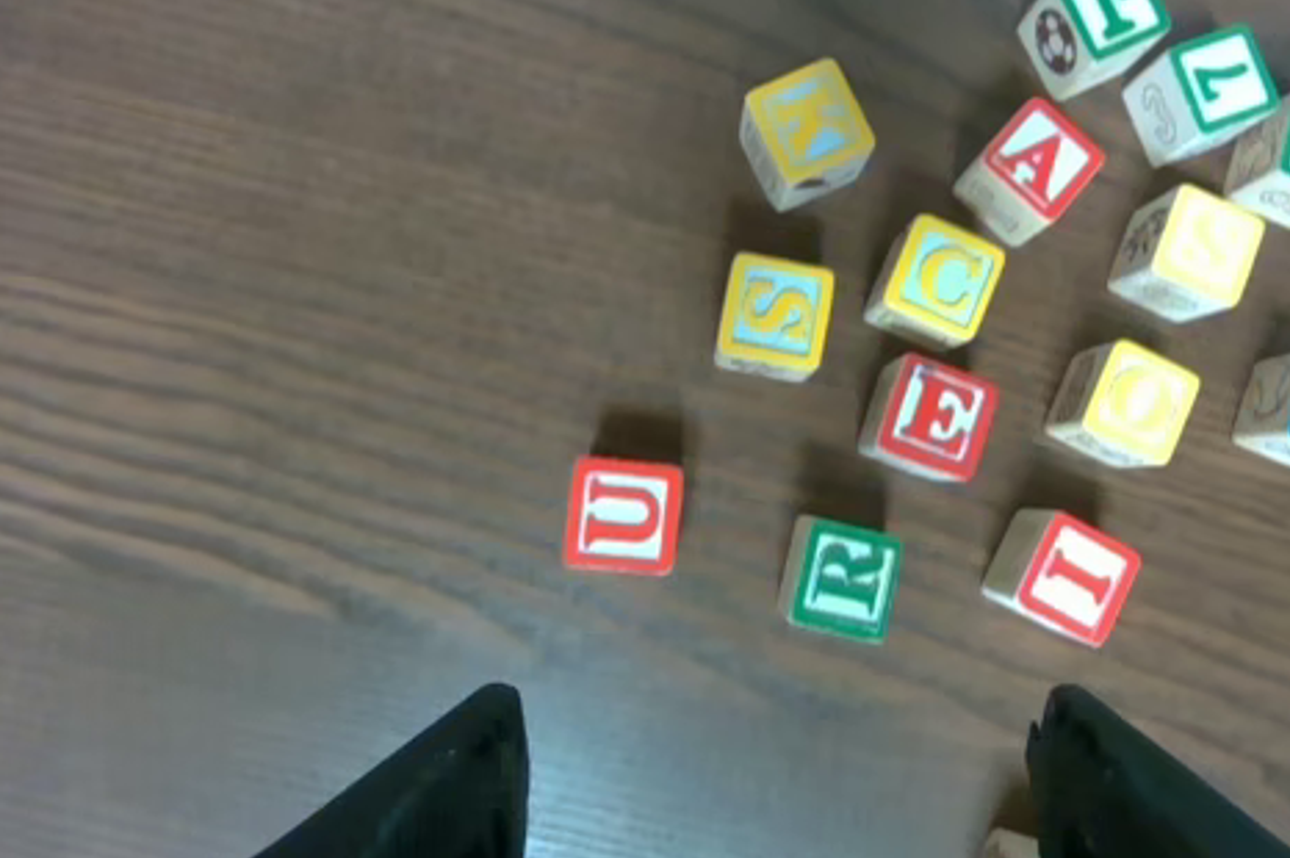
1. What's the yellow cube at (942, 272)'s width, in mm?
33 mm
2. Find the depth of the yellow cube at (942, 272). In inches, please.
10.4 in
